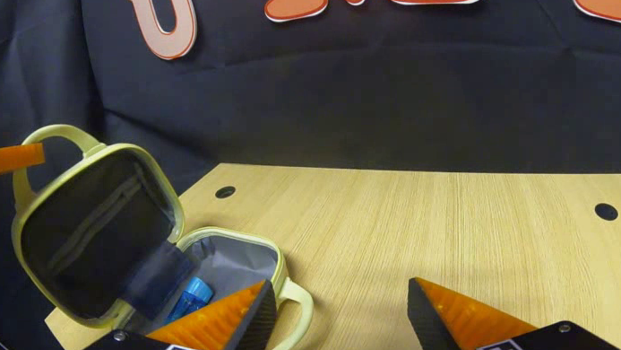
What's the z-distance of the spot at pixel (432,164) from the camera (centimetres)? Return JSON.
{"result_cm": 52.6}

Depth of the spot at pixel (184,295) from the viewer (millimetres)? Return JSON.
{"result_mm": 363}

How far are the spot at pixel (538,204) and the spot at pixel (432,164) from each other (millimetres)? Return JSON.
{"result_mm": 227}

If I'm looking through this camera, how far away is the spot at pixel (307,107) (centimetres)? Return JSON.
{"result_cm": 53.1}

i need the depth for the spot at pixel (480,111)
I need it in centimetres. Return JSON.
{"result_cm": 40.3}

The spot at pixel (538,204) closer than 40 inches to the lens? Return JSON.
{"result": true}

